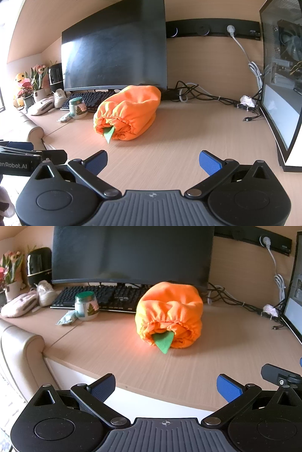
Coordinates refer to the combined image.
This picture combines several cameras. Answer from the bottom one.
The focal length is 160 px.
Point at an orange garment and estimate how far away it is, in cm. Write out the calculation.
Pixel: (169, 315)
Endpoints: (135, 313), (201, 322)
Apparent size = √((201 − 135)² + (322 − 313)²) = 67 px
True size ≈ 15.5 cm
Depth = focal length × true size / apparent size = 160 × 15.5 / 67 = 37.0 cm
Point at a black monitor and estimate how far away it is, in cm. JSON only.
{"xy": [133, 241], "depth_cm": 45.3}
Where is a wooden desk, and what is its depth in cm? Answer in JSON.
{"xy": [186, 370], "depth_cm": 31.2}
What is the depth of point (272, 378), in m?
0.140
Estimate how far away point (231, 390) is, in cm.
10.9
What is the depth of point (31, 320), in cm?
44.2
